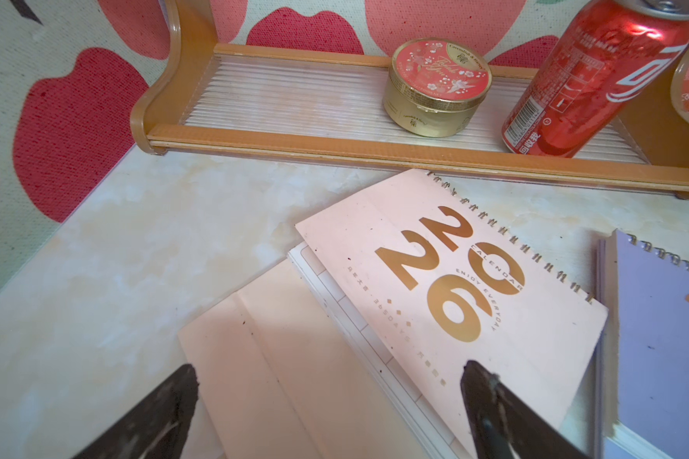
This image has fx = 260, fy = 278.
### Suppose the camera were aimed squarely at the red can seen at column 625, row 39. Which way, left or right, should it pan to center the small can seen at column 439, row 83?
left

### Would the small can seen at column 439, row 83 need a longer hook than the red can seen at column 625, row 39 to pull it in to the camera?
yes

### If the robot turns its camera a little to the right, does the red can seen at column 625, row 39 move toward the middle of the view?
yes

